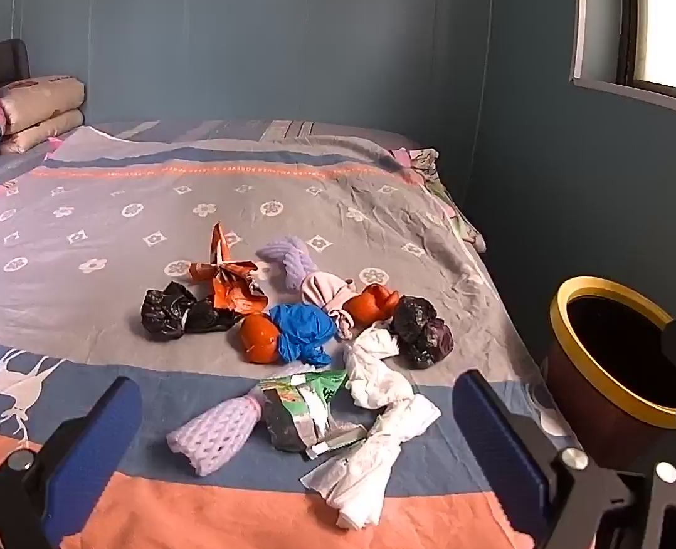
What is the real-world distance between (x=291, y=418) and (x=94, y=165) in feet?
3.056

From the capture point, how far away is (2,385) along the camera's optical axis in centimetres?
27.8

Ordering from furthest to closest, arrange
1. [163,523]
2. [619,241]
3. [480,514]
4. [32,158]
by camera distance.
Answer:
[32,158] > [619,241] > [480,514] > [163,523]

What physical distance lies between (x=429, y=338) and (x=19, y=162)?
5.084 feet

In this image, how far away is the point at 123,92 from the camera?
1.670 m

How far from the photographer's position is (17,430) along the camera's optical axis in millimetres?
238

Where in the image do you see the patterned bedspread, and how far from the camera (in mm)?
(108, 233), 606 mm

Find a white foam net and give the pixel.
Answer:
(213,433)

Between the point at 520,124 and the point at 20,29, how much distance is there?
2.790 metres

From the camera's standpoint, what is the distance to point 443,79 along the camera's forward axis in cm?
161.6

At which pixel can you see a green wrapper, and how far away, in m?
(303,408), 0.292 m

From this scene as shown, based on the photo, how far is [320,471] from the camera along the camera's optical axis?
0.279 meters

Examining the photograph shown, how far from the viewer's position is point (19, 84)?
1.255 m

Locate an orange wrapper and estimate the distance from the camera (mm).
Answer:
[234,283], 478 mm

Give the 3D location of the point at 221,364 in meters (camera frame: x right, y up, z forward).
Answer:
(-0.122, -0.096, 0.388)

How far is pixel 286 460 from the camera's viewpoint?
29.0cm

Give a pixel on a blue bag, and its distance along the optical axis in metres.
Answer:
(304, 333), 0.408 metres

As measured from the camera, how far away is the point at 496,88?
1.474m

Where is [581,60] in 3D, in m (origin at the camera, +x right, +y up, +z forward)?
(0.724, 0.604, 0.822)

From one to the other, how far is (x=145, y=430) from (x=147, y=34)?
1996 millimetres

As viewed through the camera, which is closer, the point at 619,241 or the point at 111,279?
the point at 111,279

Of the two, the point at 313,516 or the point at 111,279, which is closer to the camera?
the point at 313,516
